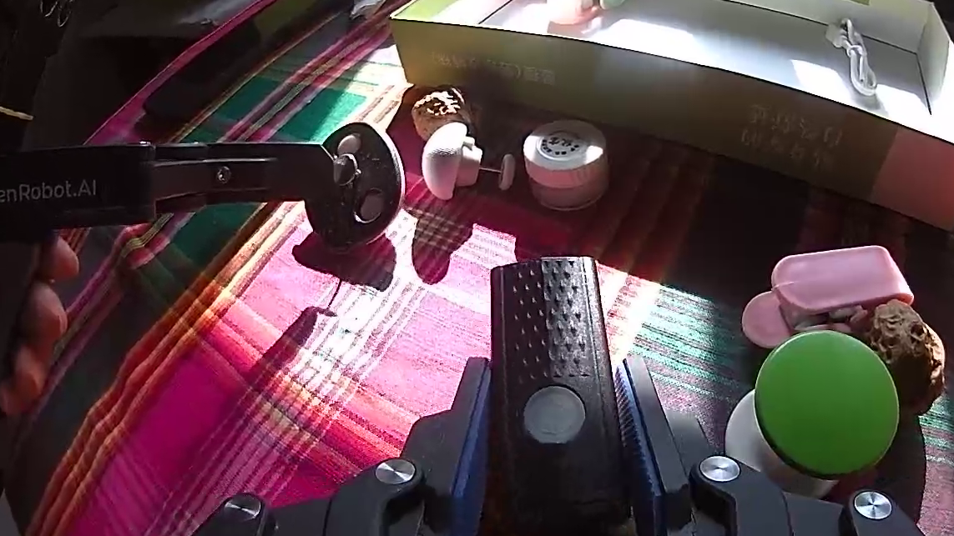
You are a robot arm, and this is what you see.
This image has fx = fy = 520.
Would a sleeve tailored to the round button seen at (555, 413) be too loose on the white round cap seen at (564, 152)?
No
Suppose a person claims the round button seen at (555, 413) is closer to the lens than the white round cap seen at (564, 152). Is that person wrong or right?
Right
If the two objects were actually the same size, which would look smaller in the image, the round button seen at (555, 413) or the white round cap seen at (564, 152)?
The white round cap
